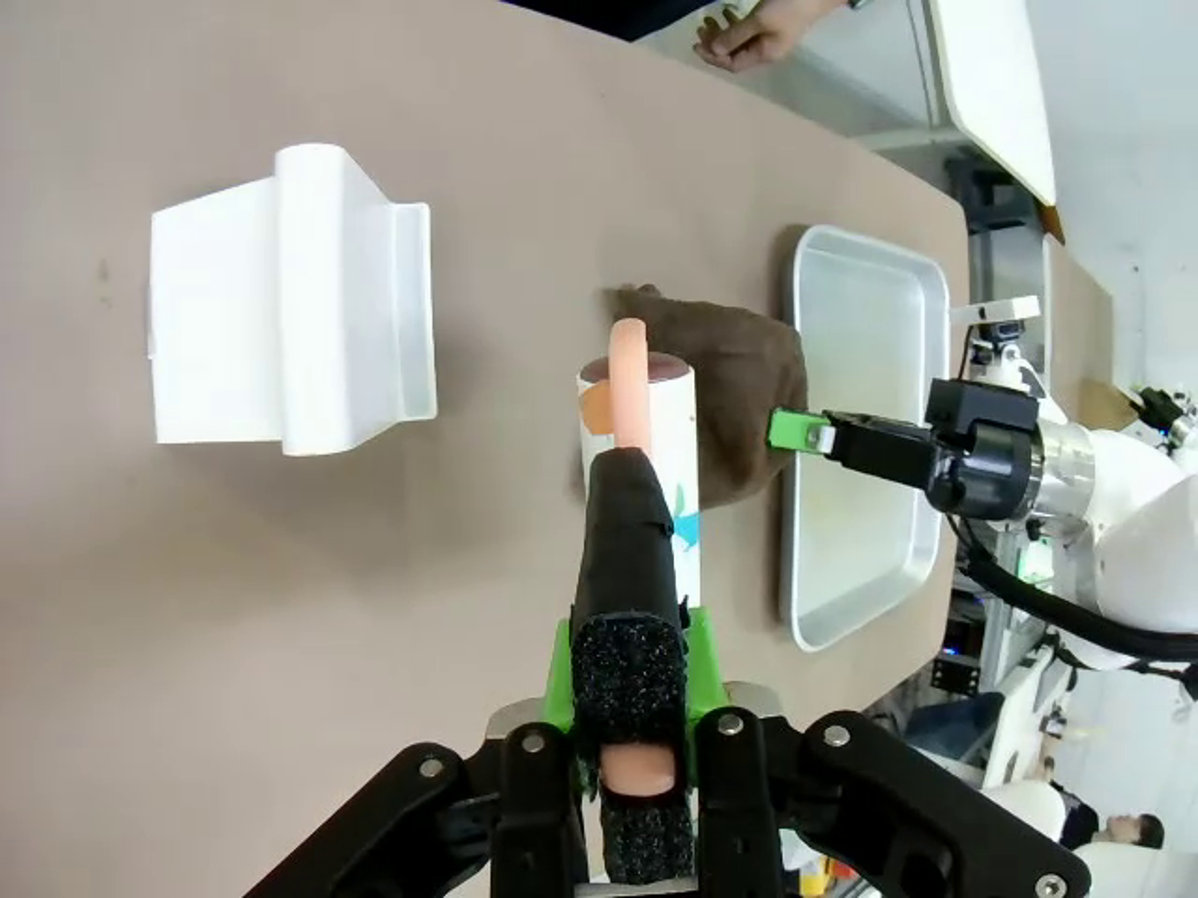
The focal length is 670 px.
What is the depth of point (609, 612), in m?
0.113
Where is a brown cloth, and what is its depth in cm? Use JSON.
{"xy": [742, 354], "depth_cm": 39.4}
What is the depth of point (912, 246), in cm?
68.0
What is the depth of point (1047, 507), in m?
0.366
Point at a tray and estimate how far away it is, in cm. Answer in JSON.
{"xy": [867, 309], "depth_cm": 62.0}
